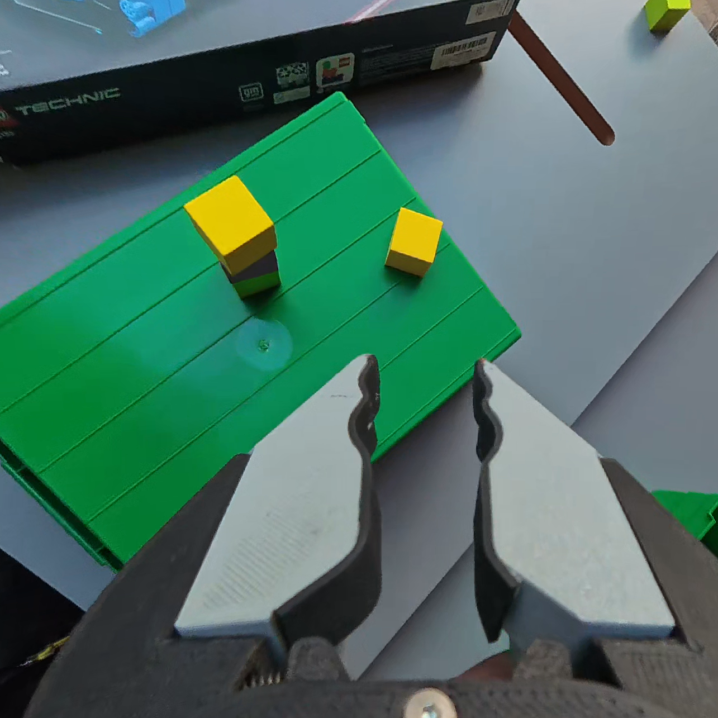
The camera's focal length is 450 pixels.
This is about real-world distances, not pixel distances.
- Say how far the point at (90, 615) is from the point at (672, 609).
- 8.3cm
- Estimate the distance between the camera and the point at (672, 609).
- 5.5cm
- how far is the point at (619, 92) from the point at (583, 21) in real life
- 7.2cm
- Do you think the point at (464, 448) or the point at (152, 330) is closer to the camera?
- the point at (152, 330)
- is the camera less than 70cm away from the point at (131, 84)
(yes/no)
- yes
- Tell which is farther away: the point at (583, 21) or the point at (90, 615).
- the point at (583, 21)
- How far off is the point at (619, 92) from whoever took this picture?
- 43.0cm
